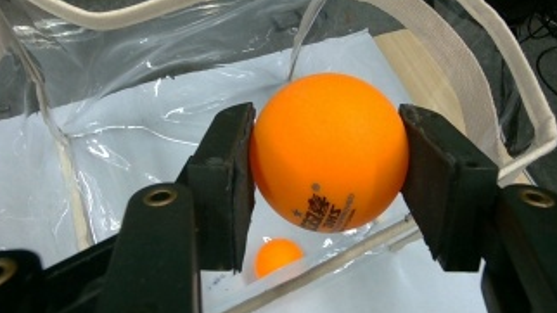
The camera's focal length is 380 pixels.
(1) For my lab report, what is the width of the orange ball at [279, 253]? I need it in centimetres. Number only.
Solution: 2.2
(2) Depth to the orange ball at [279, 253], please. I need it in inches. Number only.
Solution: 11.6
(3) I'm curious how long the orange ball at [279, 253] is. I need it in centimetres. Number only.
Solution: 3.7
